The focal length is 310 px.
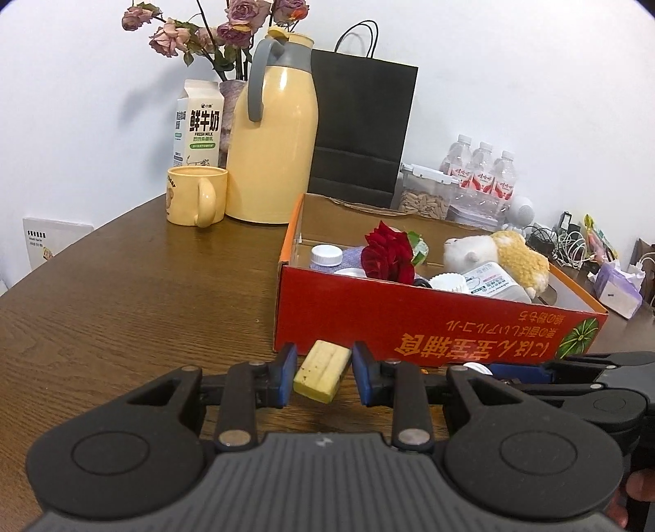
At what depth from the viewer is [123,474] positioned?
1.55 inches

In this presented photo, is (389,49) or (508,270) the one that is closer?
(508,270)

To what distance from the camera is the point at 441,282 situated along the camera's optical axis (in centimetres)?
26.2

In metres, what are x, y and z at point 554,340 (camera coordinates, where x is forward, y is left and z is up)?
(0.214, -0.205, -0.060)

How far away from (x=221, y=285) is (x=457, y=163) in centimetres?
58.9

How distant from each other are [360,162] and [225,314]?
1.376 feet

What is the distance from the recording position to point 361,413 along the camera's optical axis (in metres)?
0.174

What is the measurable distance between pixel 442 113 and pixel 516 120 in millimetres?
212

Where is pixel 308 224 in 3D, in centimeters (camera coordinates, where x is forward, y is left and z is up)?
(39.4, 2.3, 6.4)

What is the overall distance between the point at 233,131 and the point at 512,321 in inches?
17.20

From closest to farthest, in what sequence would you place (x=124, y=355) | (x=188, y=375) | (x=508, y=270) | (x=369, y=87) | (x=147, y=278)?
(x=188, y=375) → (x=124, y=355) → (x=147, y=278) → (x=508, y=270) → (x=369, y=87)

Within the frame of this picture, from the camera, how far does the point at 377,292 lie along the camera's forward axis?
0.184m

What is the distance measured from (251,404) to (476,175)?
70.2cm

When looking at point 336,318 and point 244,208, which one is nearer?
point 336,318

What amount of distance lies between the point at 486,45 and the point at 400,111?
35.1 cm

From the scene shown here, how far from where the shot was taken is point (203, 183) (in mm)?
369

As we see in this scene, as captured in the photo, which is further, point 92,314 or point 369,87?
point 369,87

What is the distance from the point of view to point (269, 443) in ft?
0.187

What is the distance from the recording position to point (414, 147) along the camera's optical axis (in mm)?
637

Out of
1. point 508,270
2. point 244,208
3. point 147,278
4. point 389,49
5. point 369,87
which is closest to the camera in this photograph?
point 147,278

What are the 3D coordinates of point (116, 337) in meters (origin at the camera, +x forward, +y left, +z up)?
(0.187, 0.158, -0.048)

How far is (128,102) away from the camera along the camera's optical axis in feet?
1.880

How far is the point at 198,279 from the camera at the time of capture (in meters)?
0.285
